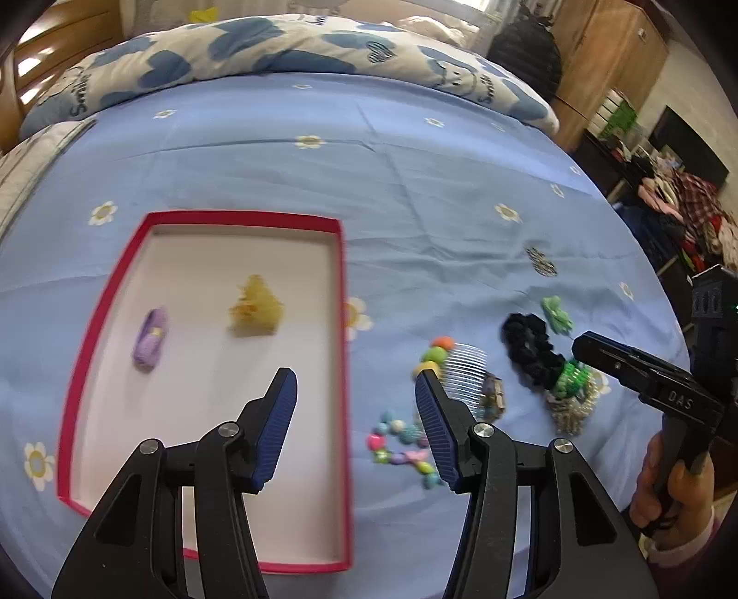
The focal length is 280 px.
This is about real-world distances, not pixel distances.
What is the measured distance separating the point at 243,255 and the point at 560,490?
0.913 feet

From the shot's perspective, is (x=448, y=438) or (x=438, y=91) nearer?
(x=448, y=438)

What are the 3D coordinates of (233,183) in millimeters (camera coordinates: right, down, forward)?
(-151, -148, 306)

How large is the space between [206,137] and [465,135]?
1.783ft

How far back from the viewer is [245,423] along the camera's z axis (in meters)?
0.080

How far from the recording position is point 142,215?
0.255m

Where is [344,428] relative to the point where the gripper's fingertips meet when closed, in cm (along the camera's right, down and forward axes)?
(-0.7, 4.5, 3.9)

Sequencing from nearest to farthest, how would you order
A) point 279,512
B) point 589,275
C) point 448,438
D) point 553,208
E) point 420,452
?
point 448,438, point 279,512, point 420,452, point 589,275, point 553,208

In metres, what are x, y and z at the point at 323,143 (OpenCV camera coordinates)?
(-0.050, -0.244, 0.385)

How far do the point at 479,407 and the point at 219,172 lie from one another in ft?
1.299

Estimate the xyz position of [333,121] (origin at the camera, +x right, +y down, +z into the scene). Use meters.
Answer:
(-0.040, -0.328, 0.437)

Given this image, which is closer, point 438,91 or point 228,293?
point 228,293

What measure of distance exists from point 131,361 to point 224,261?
0.126 m

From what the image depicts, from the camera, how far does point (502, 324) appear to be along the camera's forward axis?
10.30 inches

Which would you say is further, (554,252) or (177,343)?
(554,252)

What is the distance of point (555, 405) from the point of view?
8.82 inches

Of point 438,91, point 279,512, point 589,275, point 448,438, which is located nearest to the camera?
point 448,438

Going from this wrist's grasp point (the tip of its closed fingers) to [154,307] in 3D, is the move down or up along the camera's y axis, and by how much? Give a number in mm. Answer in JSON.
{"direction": "up", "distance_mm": 31}

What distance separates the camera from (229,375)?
192 mm

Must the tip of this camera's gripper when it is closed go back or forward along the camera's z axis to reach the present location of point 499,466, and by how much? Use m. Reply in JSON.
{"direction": "back", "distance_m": 0.071}

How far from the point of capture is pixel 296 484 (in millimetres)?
159

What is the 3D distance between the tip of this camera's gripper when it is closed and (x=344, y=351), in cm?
6.5

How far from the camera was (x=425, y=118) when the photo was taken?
21.29 inches

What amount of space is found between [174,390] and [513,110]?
1.205 m

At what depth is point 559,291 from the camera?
31.8 cm

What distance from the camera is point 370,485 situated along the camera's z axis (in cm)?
16.7

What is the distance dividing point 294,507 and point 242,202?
301 mm
